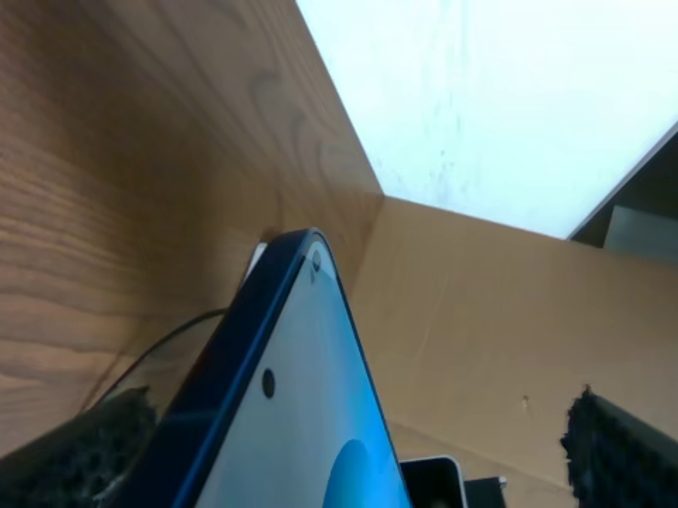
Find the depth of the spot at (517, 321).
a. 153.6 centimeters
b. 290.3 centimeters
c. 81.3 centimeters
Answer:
c
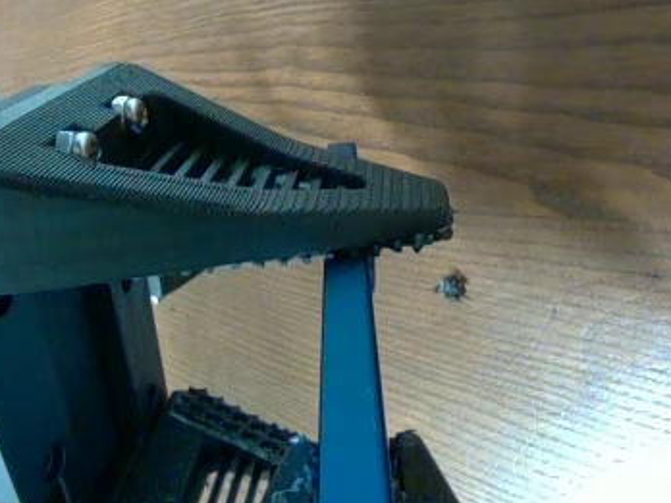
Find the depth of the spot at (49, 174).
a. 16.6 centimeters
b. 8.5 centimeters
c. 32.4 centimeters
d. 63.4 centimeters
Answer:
b
